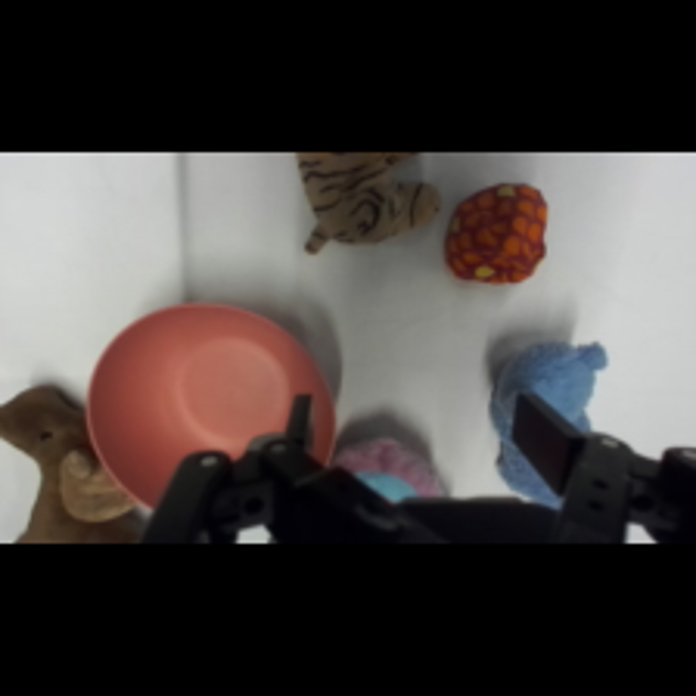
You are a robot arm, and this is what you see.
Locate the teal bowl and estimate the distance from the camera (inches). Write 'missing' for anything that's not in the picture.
missing

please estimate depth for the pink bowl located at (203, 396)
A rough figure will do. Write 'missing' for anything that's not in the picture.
13 inches

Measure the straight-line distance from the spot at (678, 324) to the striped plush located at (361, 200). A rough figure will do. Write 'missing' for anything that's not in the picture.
11 inches

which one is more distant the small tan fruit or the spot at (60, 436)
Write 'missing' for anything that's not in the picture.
missing

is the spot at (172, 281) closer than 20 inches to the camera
yes

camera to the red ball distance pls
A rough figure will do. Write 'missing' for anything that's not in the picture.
10 inches

